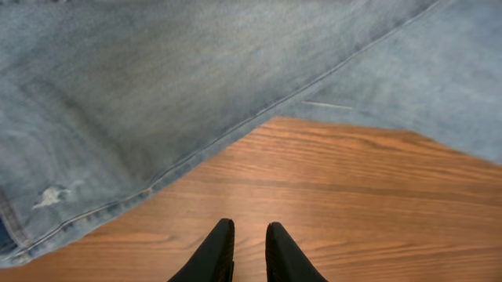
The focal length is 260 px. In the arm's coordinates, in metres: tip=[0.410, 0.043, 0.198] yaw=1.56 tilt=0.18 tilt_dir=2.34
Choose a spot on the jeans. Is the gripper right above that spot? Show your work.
Jeans: pixel (142, 81)
Spot straight below the gripper: (227, 113)
Offset right in the picture: about -0.088 m
Offset up in the picture: about 0.036 m
Picture right, in the arm's axes = (cos(yaw), sin(yaw)) = (cos(1.56), sin(1.56)) = (0.011, 1.000)
Picture up, in the arm's axes = (-sin(yaw), cos(yaw)) = (-1.000, 0.011)
Move = offset right * picture right + offset up * picture up = -0.088 * (0.011, 1.000) + 0.036 * (-1.000, 0.011) = (-0.037, -0.088) m
New position = tip + move = (0.410, 0.043) + (-0.037, -0.088) = (0.373, -0.045) m
Distance to move = sqrt((-0.037)^2 + (-0.088)^2) = 0.095 m
Lined up (within 0.02 m)? 0.095 >= 0.02, so no
